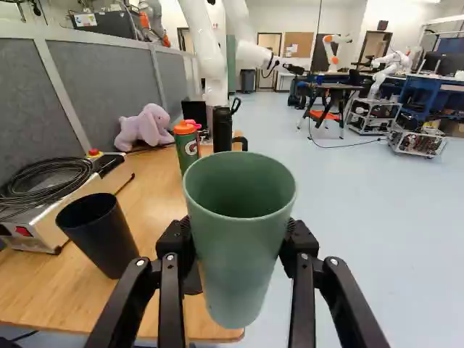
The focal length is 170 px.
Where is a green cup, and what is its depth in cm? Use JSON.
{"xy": [241, 193], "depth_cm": 17.0}
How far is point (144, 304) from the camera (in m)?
0.114
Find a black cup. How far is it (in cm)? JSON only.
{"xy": [80, 217], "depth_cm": 31.5}
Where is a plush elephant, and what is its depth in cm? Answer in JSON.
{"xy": [147, 127], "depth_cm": 81.7}
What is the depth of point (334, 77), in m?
4.935
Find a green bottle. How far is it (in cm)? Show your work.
Position in the image: (187, 145)
Opposite edges: (176, 148), (199, 144)
Size in the image = sqrt((199 - 176)^2 + (148 - 144)^2) = 23 px
Real size: about 7.7 cm
Depth = focal length * real size / size in the image = 170 * 7.7 / 23 = 56.9 cm
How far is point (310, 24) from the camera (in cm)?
596.4
